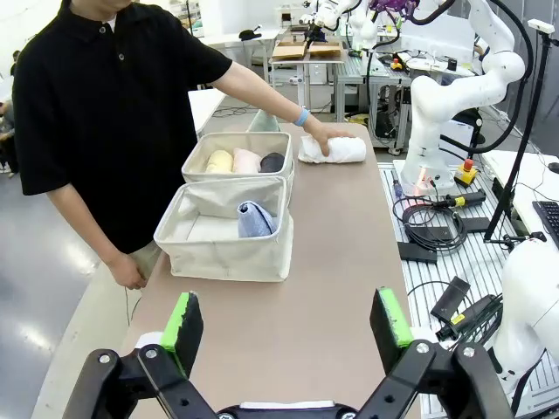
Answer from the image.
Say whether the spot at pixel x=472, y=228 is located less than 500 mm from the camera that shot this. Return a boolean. False
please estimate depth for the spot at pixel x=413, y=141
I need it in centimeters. 104.9
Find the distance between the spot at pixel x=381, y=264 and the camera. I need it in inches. 27.5
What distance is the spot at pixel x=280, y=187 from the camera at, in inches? 30.4
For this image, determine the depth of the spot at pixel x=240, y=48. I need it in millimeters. 4197
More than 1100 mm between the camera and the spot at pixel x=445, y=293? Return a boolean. False
